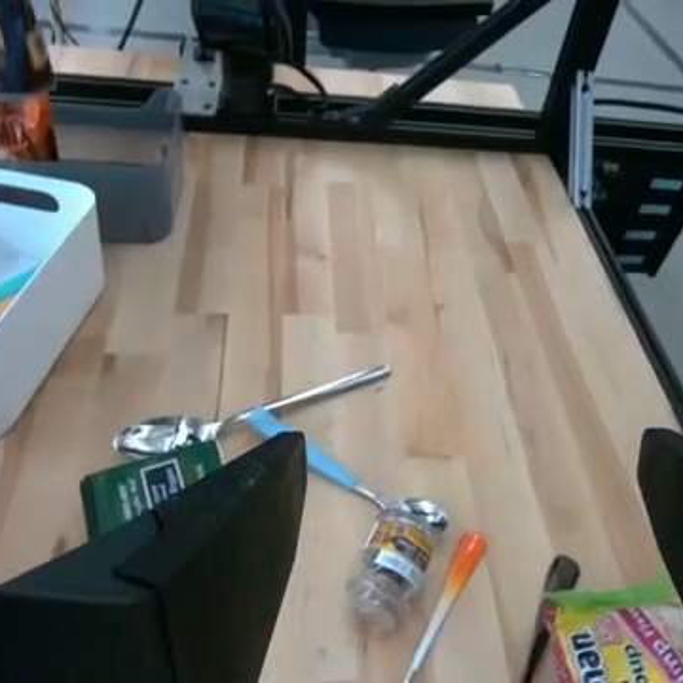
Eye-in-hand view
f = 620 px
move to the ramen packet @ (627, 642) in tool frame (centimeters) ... right: 9.9; down: 20.0; forward: 15.3
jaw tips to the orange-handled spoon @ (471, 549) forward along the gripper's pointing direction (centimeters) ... 23.0
